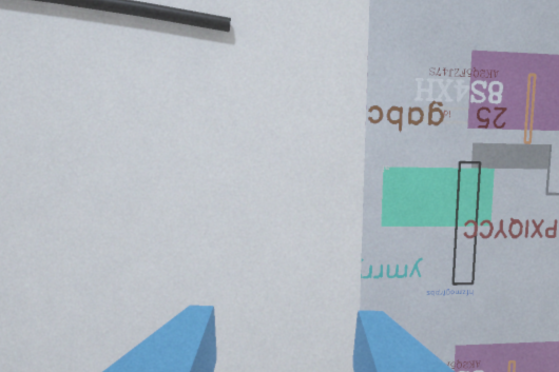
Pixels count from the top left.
- The sheet of paper located at <498, 192> sits on which side of the fingers, left or right?
- Right.
- Relative move from jaws to the spot at <470, 31>?
- Right by 8.8 cm, then up by 8.4 cm, then forward by 12.1 cm.
- In your own frame, how far and which ways do you need to move to touch the spot at <498, 371>?
- Right by 11.3 cm, then down by 8.5 cm, then forward by 8.2 cm.
